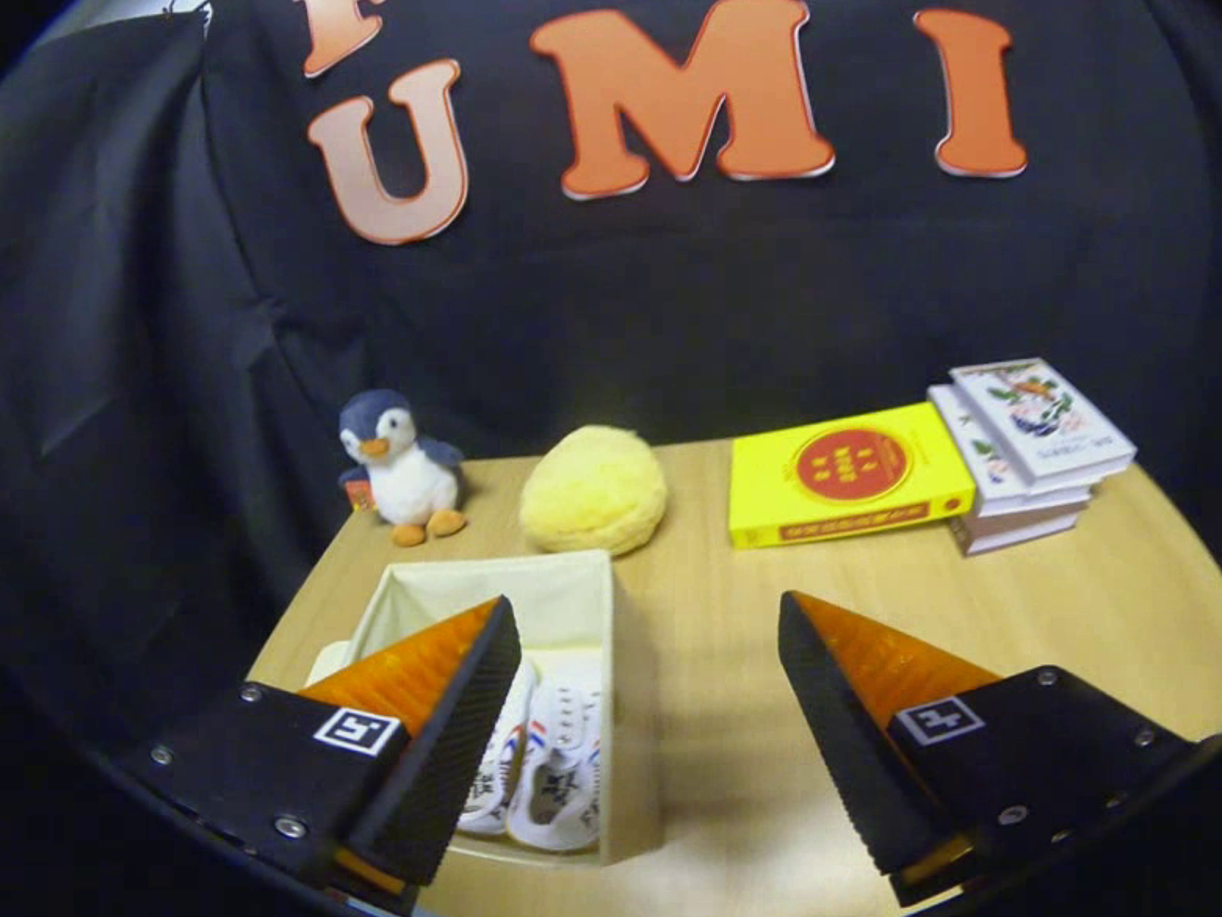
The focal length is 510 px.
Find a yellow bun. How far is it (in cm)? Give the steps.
Position in the image: (594, 496)
Edges: (525, 484), (666, 495)
Apparent size = √((666 − 525)² + (495 − 484)²) = 141 px
True size ≈ 14.4 cm
Distance from the camera = focal length × true size / apparent size = 510 × 14.4 / 141 = 52.1 cm
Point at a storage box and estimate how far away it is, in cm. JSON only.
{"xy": [558, 585], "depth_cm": 35.1}
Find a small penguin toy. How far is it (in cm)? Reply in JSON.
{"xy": [406, 467], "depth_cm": 56.8}
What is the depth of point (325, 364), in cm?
83.9
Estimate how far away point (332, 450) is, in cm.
91.4
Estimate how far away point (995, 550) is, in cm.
41.5
